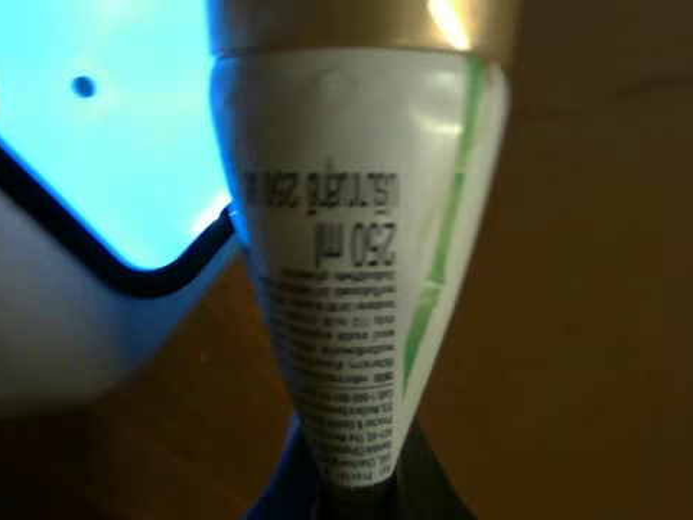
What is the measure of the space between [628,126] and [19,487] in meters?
0.252

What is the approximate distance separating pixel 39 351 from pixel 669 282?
0.283 m

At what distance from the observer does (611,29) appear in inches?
6.92

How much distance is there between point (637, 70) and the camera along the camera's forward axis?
0.598 feet

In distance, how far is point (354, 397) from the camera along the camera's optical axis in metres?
0.065

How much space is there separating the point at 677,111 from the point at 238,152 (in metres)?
0.203

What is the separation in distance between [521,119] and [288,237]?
18.1 centimetres

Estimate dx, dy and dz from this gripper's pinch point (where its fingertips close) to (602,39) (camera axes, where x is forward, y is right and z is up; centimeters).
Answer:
(8.4, 9.8, 12.1)

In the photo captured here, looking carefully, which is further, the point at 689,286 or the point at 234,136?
the point at 689,286

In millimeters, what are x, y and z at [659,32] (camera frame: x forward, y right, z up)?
(172, 118, 86)

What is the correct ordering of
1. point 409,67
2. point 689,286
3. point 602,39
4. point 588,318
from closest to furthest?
1. point 409,67
2. point 602,39
3. point 689,286
4. point 588,318

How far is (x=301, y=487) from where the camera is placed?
62mm

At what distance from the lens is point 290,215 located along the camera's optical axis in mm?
61

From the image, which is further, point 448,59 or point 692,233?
point 692,233

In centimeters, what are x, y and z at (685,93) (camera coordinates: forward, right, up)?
(18.3, 13.7, 6.7)

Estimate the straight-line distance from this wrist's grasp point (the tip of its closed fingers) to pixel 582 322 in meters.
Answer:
0.236

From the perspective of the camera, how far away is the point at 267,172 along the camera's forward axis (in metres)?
0.061

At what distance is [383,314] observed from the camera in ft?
0.206

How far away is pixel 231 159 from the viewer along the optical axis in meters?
0.065

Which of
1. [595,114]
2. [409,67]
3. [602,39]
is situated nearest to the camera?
[409,67]

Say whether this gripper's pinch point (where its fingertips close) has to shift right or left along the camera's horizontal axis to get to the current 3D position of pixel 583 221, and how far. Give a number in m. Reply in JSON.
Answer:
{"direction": "right", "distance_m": 0.120}

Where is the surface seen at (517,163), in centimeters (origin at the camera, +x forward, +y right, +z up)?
(22.4, 8.3, 4.6)

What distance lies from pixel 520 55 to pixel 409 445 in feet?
0.576

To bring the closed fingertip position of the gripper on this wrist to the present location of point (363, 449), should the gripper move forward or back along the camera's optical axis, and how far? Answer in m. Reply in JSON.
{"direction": "back", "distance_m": 0.028}

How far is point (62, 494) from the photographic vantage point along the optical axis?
13.6cm

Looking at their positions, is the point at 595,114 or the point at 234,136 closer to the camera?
the point at 234,136

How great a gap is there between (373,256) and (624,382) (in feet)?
1.026
